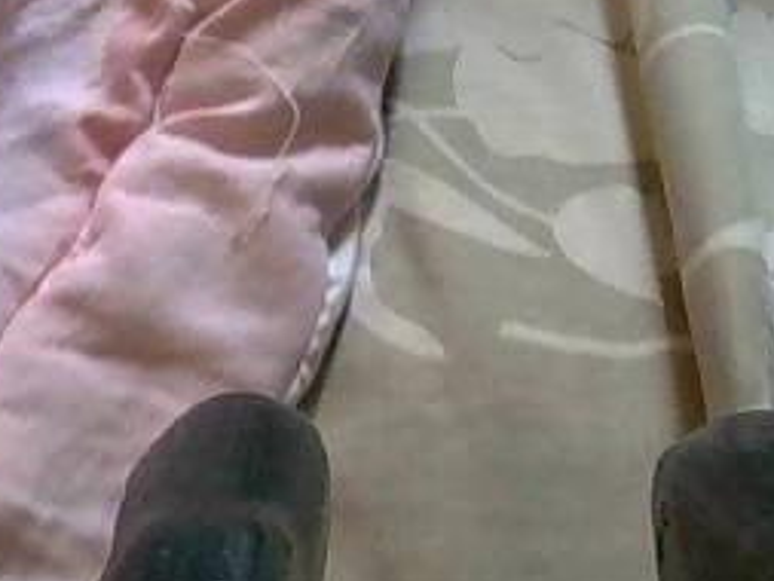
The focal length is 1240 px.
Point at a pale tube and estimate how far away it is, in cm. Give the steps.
Position in the image: (677, 38)
Opposite edges: (636, 60), (730, 45)
Size in pixels = √((730 − 636)² + (60 − 45)²) = 95 px
Physical size ≈ 2.0 cm
Distance = focal length × physical size ÷ size in pixels = 1240 × 2.0 ÷ 95 = 26.1 cm
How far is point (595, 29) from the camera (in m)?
0.283
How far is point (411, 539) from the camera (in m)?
0.227
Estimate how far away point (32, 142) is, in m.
0.234
